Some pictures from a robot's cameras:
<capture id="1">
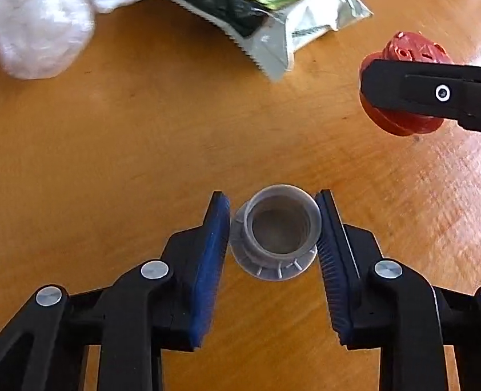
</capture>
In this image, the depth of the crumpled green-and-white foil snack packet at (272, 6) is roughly 6.0 inches.
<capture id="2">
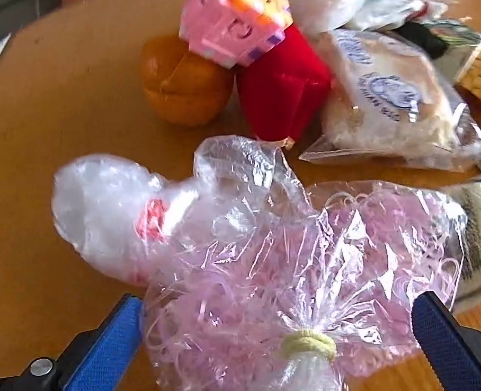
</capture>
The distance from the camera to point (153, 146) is 8.0 inches.
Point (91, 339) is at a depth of 3.2 inches.
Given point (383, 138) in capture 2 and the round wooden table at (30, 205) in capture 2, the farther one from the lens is the round wooden table at (30, 205) in capture 2.
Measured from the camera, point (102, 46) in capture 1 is 6.9 inches away.
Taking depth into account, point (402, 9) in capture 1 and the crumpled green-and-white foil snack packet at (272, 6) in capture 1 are 6.0 inches apart.
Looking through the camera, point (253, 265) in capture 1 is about 4.4 inches away.
